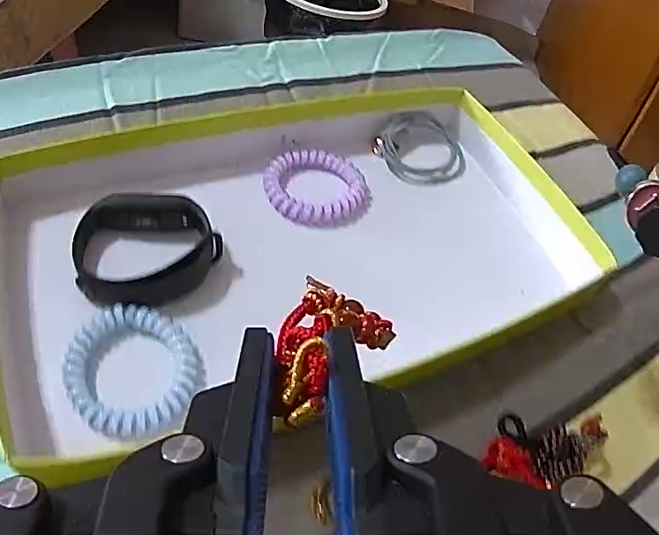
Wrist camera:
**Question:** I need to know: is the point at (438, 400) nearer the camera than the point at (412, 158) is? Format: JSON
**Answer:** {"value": true}

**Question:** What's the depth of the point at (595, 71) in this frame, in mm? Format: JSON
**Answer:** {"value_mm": 1052}

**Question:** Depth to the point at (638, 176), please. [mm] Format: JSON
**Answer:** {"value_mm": 175}

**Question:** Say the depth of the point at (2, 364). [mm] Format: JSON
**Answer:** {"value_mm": 174}

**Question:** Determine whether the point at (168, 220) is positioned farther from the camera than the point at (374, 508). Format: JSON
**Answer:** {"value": true}

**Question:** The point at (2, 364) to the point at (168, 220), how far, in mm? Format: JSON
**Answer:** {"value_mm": 101}

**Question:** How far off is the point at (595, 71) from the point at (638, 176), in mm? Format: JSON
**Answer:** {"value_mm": 1076}

